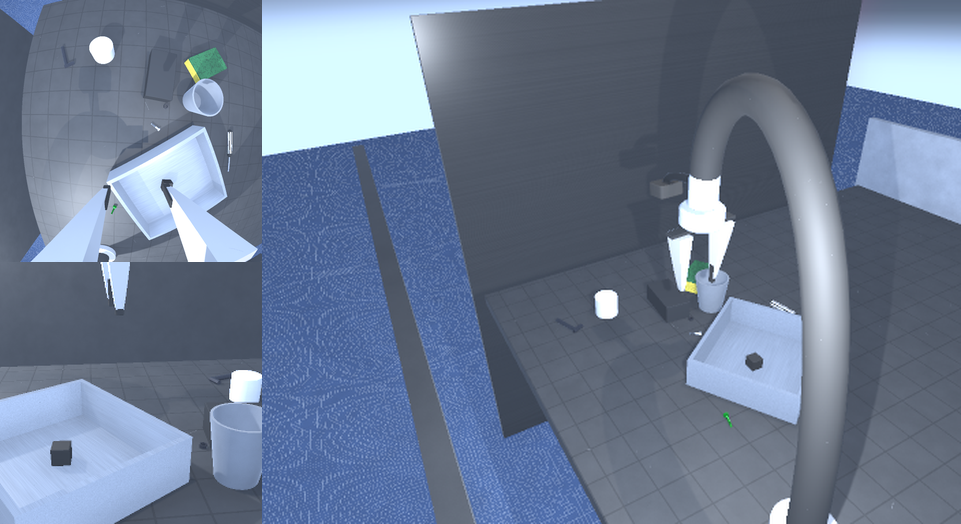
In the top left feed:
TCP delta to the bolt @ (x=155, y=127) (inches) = 2.0 to the right, 2.1 up, 6.5 forward
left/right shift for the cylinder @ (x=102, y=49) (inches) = 2.4 to the left
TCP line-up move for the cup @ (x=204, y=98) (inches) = 6.5 to the right, 4.8 up
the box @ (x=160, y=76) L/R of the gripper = right
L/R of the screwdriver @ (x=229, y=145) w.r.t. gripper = right
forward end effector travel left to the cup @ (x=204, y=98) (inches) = 6.0
